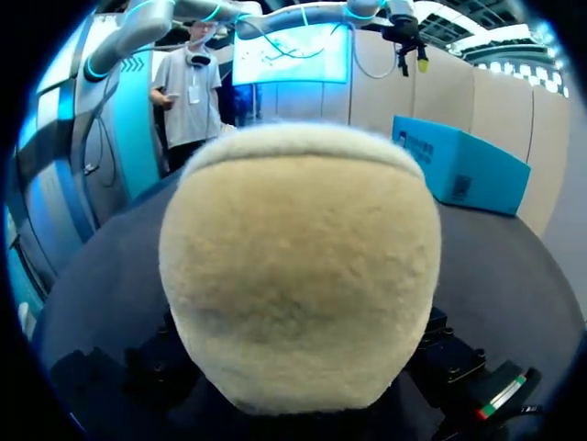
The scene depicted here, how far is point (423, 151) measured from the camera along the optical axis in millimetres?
353

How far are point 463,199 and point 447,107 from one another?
78.06 inches

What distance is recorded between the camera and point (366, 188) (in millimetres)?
41

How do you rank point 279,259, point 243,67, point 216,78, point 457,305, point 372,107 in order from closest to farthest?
point 279,259 → point 457,305 → point 216,78 → point 243,67 → point 372,107

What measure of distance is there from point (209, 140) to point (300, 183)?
1.33m

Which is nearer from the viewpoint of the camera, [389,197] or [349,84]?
[389,197]

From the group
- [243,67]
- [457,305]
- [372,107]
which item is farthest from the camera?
[372,107]

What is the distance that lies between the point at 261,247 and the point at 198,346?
1.45 inches

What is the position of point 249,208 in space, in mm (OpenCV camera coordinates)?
(-12, -4, 39)

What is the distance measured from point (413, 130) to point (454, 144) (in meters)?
0.18

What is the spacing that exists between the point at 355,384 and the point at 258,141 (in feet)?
0.23

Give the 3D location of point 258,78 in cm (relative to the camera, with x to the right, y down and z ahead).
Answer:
(-44.1, -134.5, 134.9)

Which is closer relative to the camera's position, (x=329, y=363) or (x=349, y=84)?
(x=329, y=363)

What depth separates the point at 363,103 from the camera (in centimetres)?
154.1

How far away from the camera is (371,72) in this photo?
1.33 metres

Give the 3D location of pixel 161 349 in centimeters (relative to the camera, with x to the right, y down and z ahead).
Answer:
(-5.5, 4.7, 4.7)

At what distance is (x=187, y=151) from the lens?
96.7 cm

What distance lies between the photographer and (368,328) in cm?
3.9

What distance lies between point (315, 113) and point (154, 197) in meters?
1.77

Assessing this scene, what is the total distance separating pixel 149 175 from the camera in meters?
1.70

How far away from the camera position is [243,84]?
139.1cm

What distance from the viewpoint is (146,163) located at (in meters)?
1.60
